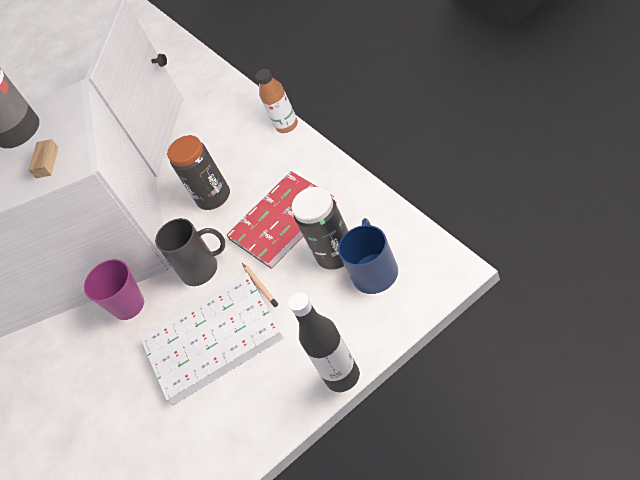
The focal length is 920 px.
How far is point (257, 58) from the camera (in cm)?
354.2
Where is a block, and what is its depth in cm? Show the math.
Position in the image: (43, 158)
Opposite edges: (39, 177), (48, 140)
Apparent size = √((48 - 39)² + (177 - 140)²) = 38 px
Physical size ≈ 6.7 cm
Depth = focal length · physical size / apparent size = 920 · 6.7 / 38 = 162.2 cm
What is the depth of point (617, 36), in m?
3.05
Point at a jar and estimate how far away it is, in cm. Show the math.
Position in the image: (198, 172)
Opposite edges: (177, 139), (220, 205)
Apparent size = √((220 - 177)² + (205 - 139)²) = 79 px
Physical size ≈ 15.7 cm
Depth = focal length · physical size / apparent size = 920 · 15.7 / 79 = 182.8 cm
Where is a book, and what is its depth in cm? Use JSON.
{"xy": [271, 223], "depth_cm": 171.2}
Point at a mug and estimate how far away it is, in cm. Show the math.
Position in the image: (191, 256)
Opposite edges: (155, 240), (217, 263)
Apparent size = √((217 - 155)² + (263 - 240)²) = 66 px
Physical size ≈ 12.3 cm
Depth = focal length · physical size / apparent size = 920 · 12.3 / 66 = 171.5 cm
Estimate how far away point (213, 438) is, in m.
1.50
